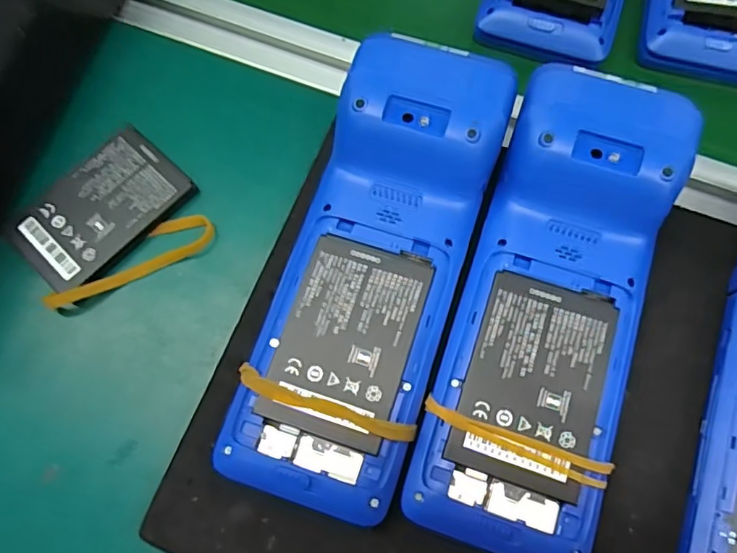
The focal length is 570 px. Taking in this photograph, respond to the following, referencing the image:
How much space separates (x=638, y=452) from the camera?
26.3 cm

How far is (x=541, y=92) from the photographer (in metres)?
0.27

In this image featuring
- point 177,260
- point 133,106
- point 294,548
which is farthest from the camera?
point 133,106

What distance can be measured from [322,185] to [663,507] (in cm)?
21.8

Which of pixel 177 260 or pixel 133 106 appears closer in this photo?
pixel 177 260

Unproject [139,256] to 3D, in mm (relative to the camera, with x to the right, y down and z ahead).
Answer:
(-123, -11, 308)

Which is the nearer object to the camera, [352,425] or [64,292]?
[352,425]

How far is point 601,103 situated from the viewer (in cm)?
26.2

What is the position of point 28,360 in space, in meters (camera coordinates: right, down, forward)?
(-0.175, 0.043, 0.296)

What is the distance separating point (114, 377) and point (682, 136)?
29.3 centimetres

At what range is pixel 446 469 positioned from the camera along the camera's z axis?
246mm

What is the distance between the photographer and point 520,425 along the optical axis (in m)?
0.25

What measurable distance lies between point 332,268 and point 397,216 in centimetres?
4.0

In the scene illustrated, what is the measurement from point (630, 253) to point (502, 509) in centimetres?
13.0

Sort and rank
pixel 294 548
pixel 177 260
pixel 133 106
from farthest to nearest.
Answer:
1. pixel 133 106
2. pixel 177 260
3. pixel 294 548

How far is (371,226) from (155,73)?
0.587 ft

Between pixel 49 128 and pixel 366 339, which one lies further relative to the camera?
pixel 49 128

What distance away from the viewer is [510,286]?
268 millimetres

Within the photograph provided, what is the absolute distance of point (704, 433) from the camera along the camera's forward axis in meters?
0.26

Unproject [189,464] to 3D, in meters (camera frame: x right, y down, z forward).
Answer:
(-0.083, 0.087, 0.268)

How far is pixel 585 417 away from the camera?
24.8 cm

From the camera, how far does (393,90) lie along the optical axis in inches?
10.50

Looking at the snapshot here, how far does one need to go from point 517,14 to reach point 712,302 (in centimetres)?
19.3
